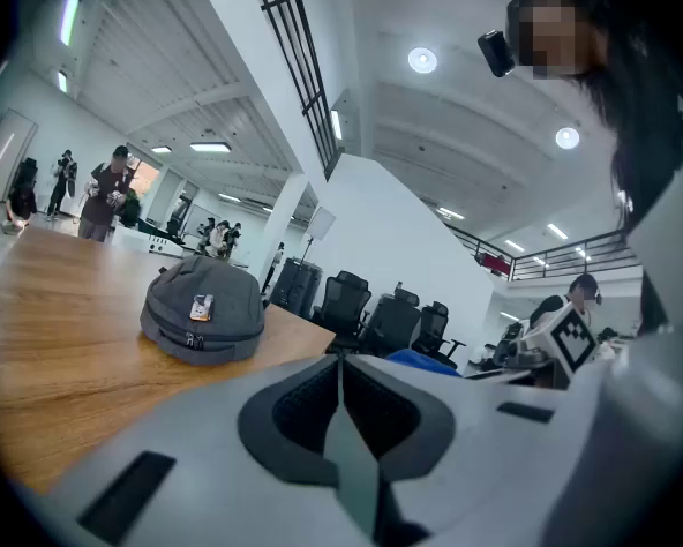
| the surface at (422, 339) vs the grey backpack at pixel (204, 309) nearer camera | the grey backpack at pixel (204, 309) |
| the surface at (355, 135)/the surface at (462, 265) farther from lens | the surface at (355, 135) |
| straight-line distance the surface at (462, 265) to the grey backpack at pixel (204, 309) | 3.82 m |
